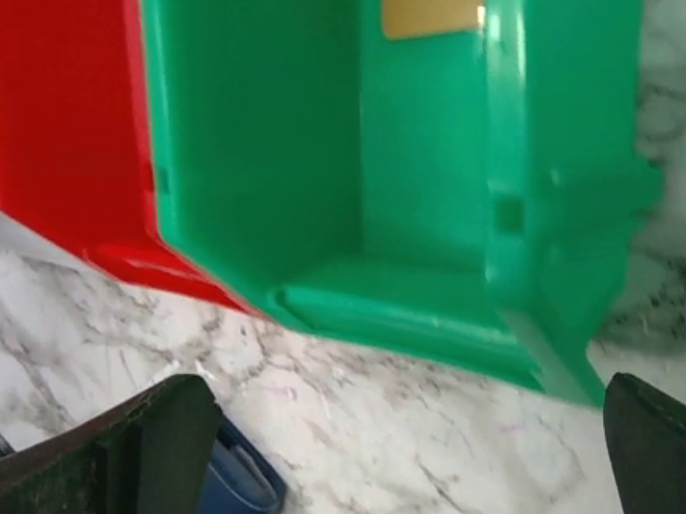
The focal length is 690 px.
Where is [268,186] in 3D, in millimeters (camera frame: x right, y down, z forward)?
(-23, -22, 224)

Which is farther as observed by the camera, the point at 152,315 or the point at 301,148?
the point at 152,315

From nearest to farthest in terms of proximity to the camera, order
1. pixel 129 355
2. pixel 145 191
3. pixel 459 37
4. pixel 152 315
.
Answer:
pixel 459 37 < pixel 145 191 < pixel 152 315 < pixel 129 355

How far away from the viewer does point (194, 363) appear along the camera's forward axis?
359 mm

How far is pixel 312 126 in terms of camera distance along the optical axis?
0.767ft

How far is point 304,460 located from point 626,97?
8.32 inches

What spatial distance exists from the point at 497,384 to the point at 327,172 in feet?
0.305

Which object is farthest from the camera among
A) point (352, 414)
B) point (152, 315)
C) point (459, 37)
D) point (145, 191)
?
point (152, 315)

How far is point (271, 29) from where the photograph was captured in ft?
0.713

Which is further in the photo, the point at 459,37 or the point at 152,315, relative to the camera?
the point at 152,315

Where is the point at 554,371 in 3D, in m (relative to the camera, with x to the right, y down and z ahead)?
(0.050, 0.027, 0.159)

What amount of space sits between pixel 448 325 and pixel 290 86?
94 millimetres

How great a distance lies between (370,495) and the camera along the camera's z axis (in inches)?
11.14

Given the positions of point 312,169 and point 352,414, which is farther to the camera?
point 352,414

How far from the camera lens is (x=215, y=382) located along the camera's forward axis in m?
0.349

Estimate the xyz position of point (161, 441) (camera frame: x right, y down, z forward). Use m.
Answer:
(-0.031, 0.032, 0.124)

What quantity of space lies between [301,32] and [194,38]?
3.9cm

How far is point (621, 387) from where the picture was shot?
12.8 cm

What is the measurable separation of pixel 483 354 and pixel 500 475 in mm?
76

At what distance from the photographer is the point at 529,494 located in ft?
0.742

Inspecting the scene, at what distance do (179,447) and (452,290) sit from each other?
0.103m

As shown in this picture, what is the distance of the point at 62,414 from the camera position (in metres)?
0.488

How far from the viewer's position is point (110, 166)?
0.316 m
